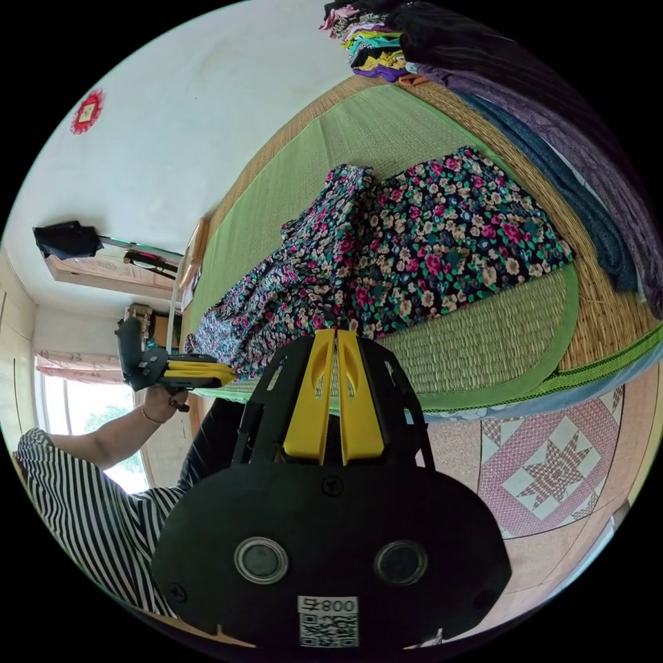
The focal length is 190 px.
Judging by eye, the point at (233,318) is 0.532 metres from the camera.
The distance between the lens and the point at (352,271) is 0.294 metres.
The depth of the point at (475,416) is 0.185 metres.
The point at (437,253) lies at roughly 0.213 metres from the camera.
Along the camera's viewing axis, the point at (327,213) is 0.321 metres out.
Of the two, the point at (210,467) and the point at (318,309), the one nearest the camera is the point at (318,309).
The straight-line distance between the point at (475,416) and the point at (233,318) is 0.601 metres.
The distance from the point at (318,309) to the point at (210,467) is 0.692 metres.
